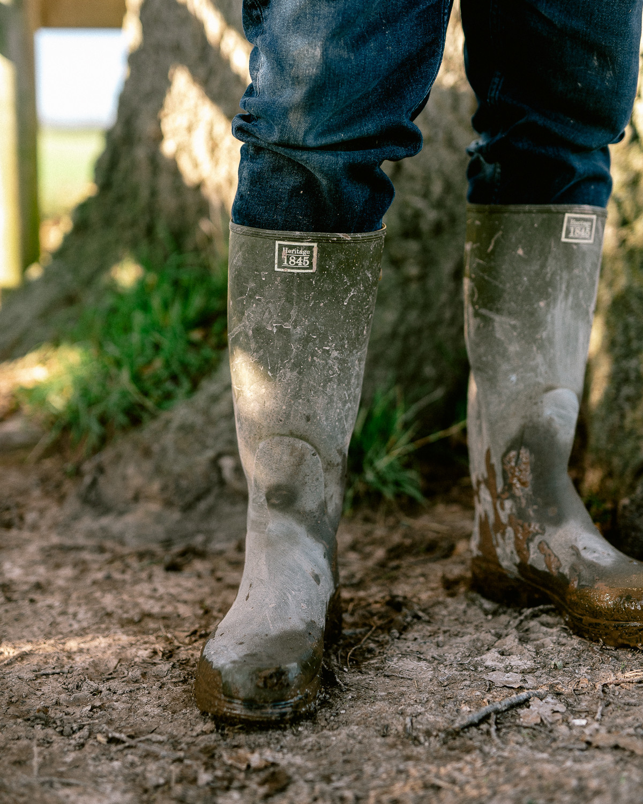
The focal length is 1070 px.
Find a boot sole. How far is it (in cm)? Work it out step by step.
Position in the image: (271, 710)
Edges: (212, 715), (341, 634)
Size in pixels = sqrt((341 - 212)**2 + (715 - 634)**2) = 152 px
Real size ~ 13.1 cm
Depth = focal length * real size / size in pixels = 1070 * 13.1 / 152 = 92.2 cm
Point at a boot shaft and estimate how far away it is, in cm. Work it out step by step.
Position in the image: (300, 339)
Edges: (300, 233), (332, 525)
Size in pixels = sqrt((332 - 300)**2 + (525 - 233)**2) = 294 px
Real size ~ 27.5 cm
Depth = focal length * real size / size in pixels = 1070 * 27.5 / 294 = 100.1 cm
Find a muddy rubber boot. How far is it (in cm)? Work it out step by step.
Position in the image: (291, 461)
Edges: (263, 722), (311, 236)
Size in pixels = sqrt((311 - 263)**2 + (722 - 236)**2) = 488 px
Real size ~ 45.7 cm
Depth = focal length * real size / size in pixels = 1070 * 45.7 / 488 = 100.2 cm
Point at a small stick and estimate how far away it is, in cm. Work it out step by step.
Position in the image: (498, 708)
Edges: (448, 729), (547, 690)
Size in pixels = sqrt((547 - 448)**2 + (729 - 690)**2) = 106 px
Real size ~ 9.3 cm
Depth = focal length * real size / size in pixels = 1070 * 9.3 / 106 = 93.9 cm
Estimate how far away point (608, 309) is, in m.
1.355
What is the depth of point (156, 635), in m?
1.102
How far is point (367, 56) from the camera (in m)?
0.911
